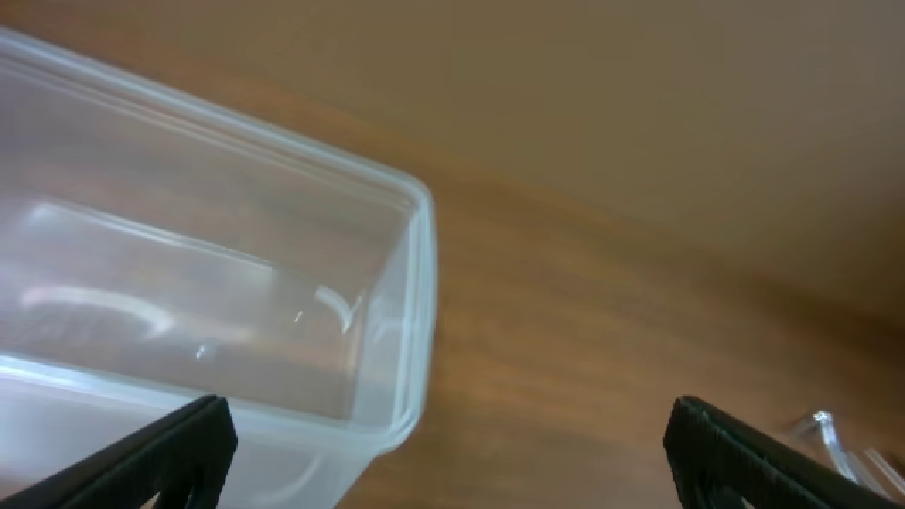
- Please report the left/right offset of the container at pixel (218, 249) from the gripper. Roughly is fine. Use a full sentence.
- To line the gripper up with the container, it needs to move 16 centimeters left.
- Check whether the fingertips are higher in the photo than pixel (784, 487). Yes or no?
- Yes.
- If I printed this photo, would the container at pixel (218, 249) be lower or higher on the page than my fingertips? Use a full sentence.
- The container at pixel (218, 249) is higher in the photo.
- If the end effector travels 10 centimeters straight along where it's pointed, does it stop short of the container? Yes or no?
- yes
